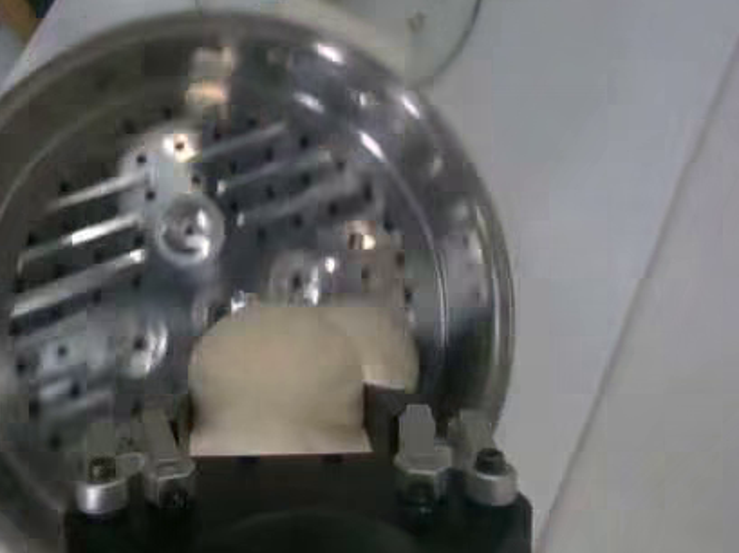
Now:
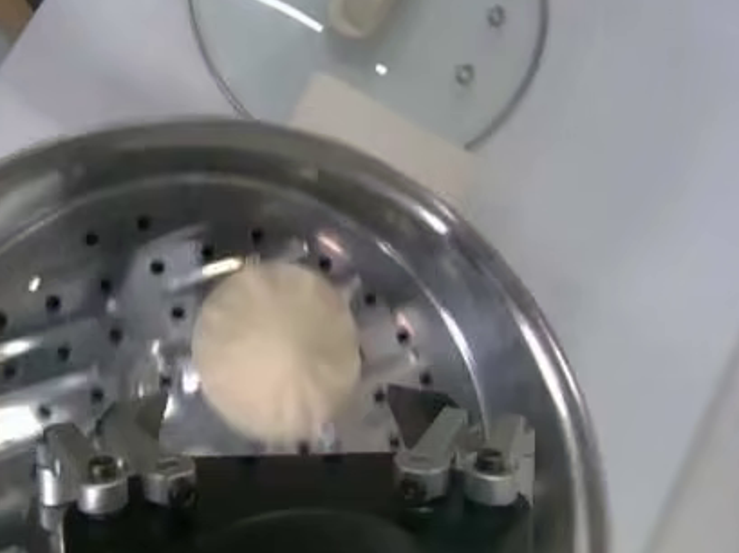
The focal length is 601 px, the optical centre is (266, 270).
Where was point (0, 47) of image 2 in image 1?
[14, 47]
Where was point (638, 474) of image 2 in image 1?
[581, 349]
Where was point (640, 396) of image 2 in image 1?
[579, 284]
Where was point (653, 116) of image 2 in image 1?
[578, 53]
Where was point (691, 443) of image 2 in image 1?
[625, 322]
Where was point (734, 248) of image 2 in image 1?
[653, 160]
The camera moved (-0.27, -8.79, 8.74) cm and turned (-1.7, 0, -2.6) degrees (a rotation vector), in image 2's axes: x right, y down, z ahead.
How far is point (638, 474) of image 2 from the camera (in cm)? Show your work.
Match in image 1: (581, 349)
Lens distortion: small
Without the rotation = (581, 349) rotated by (1.7, 0, 2.6) degrees = (576, 345)
Shift in y = 345 − 474 = -129 px
Pixels from centre = 345 − 270 = 75 px
Depth = (focal length × move down − pixels from centre × move ahead) ÷ shift = (601 × (-8.79) − 75 × 8.74) ÷ (-129) = (-5282.79 − 655.5) ÷ (-129) = -5938.29 ÷ (-129) = 46.0 cm
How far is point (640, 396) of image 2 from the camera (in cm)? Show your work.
Match in image 1: (579, 284)
Lens distortion: small
Without the rotation = (579, 284) rotated by (1.7, 0, 2.6) degrees = (578, 280)
Shift in y = 280 − 396 = -116 px
Pixels from centre = 280 − 270 = 10 px
Depth = (focal length × move down − pixels from centre × move ahead) ÷ shift = (601 × (-8.79) − 10 × 8.74) ÷ (-116) = (-5282.79 − 87.4) ÷ (-116) = -5370.19 ÷ (-116) = 46.3 cm
